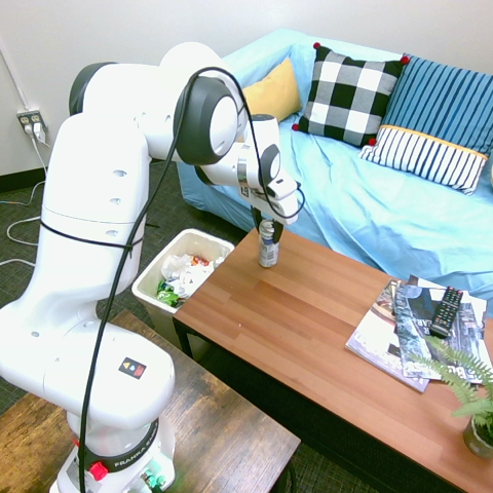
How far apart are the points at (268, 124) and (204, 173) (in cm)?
17.3
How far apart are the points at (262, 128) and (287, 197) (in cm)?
17.5
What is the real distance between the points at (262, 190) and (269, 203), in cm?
5.1
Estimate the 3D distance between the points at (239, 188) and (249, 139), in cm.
24.1
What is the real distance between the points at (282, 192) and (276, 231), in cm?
14.4
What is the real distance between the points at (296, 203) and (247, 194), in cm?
16.1
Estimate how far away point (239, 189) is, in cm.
110.4
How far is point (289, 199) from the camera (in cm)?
97.0
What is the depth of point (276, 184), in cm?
96.1
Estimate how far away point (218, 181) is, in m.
0.892
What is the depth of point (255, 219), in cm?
112.8
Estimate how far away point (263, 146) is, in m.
0.861
